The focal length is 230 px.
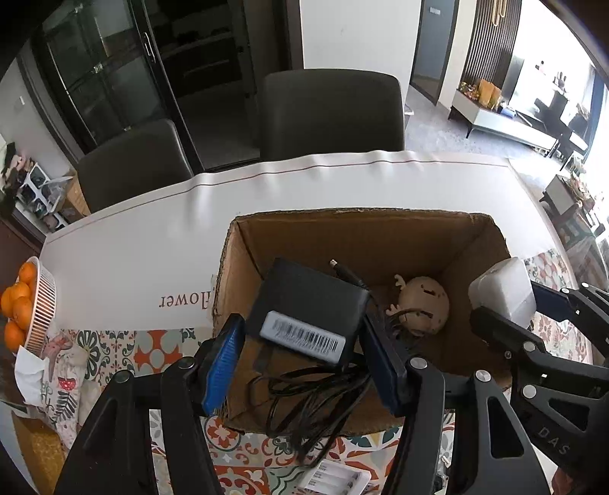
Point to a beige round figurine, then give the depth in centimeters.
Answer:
(420, 304), 23.5 centimeters

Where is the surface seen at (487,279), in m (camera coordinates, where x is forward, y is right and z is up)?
(0.104, 0.107, -0.012)

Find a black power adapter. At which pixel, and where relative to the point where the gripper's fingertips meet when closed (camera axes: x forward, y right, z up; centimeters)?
[310,304], offset (-2.7, 0.4, 1.4)

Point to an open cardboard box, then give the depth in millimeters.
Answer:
(362, 228), 183 millimeters

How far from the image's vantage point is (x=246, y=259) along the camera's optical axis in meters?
0.198

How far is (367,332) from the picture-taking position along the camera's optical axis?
99 mm

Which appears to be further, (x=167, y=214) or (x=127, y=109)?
(x=127, y=109)

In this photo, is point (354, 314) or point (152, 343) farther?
point (152, 343)

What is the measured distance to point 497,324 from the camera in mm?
91

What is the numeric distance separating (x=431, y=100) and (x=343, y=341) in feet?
10.676

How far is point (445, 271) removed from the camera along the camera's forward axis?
24.9 cm

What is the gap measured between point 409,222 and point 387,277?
0.099 meters

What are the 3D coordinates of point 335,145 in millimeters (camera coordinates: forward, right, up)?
(558, 88, 298)

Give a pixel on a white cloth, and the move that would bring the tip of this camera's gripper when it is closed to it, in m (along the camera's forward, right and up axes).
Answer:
(133, 259), offset (0.216, -0.305, 0.035)

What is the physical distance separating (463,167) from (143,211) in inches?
27.96

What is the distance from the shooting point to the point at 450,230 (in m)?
0.181

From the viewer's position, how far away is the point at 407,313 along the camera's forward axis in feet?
0.772

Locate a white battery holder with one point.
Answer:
(335, 478)

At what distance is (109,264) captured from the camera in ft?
1.134

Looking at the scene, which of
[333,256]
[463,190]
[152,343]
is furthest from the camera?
[463,190]

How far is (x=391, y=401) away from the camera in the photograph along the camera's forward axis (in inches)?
2.57

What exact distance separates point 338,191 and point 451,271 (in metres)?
0.228
